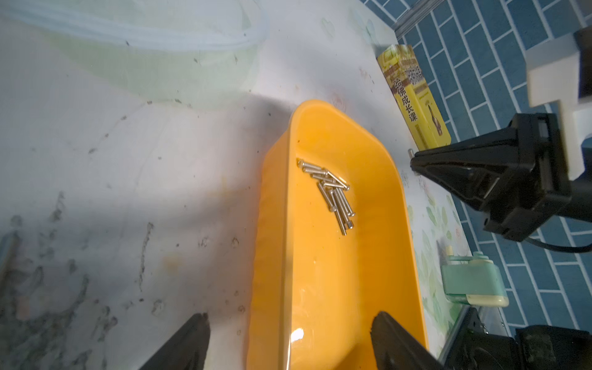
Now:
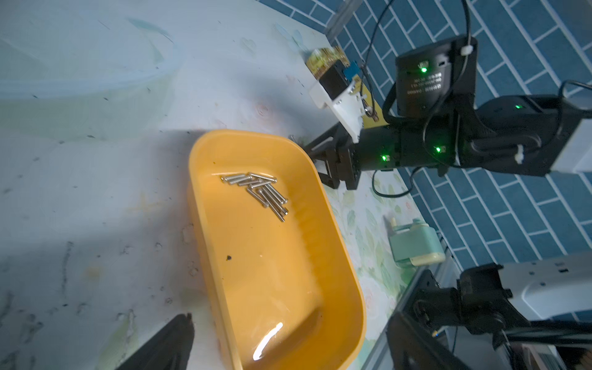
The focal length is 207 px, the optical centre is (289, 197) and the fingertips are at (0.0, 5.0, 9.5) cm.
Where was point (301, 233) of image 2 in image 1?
[360, 257]
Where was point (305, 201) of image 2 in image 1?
[376, 222]
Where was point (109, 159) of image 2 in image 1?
[194, 131]
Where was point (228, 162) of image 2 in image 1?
[308, 147]
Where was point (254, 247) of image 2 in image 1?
[311, 249]
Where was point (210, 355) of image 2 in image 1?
out of view
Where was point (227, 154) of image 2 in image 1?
[312, 134]
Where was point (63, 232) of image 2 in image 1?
[144, 210]
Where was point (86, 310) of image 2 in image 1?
[161, 309]
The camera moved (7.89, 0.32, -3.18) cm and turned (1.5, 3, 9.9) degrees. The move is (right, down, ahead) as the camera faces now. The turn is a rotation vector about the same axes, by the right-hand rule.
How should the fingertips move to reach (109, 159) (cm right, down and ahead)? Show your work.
In image 1: (194, 131)
Lens distortion: small
With the camera's turn undone = (194, 131) rotated by (-1.5, -3, -9.9) degrees = (172, 154)
Shift in x = 172 - 109 = 63 px
Pixels from centre = 172 - 289 = -117 px
Depth = (focal length * move right - pixels from centre * move ahead) / shift = (207 * 7.89 - (-117) * (-3.18)) / 63 = (1633.23 - 372.06) / 63 = 1261.17 / 63 = 20.0 cm
Right of the camera: about -17.3 cm
Down from the camera: about -3.5 cm
Offset = (right, down, depth) - fingertips = (-17.3, -3.5, 20.0) - (0.0, 5.0, 9.5) = (-17.3, -8.5, 10.5) cm
Is that point where the fingertips would close? no
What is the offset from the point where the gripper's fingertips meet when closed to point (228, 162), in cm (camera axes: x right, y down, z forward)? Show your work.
In image 1: (308, 147)
Lens distortion: small
With the camera's turn undone = (308, 147) rotated by (-1.5, -3, -9.9) degrees = (289, 151)
Shift in x = 289 - 228 = 61 px
Pixels from centre = 289 - 289 = 0 px
Depth = (focal length * move right - pixels from centre * move ahead) / shift = (207 * 7.89 - 0 * (-3.18)) / 61 = (1633.23 - 0) / 61 = 1633.23 / 61 = 26.8 cm
Right of the camera: about -7.9 cm
Down from the camera: about -4.2 cm
Offset = (right, down, depth) - fingertips = (-7.9, -4.2, 26.8) - (0.0, 5.0, 9.5) = (-7.9, -9.2, 17.3) cm
Is that point where the fingertips would close? no
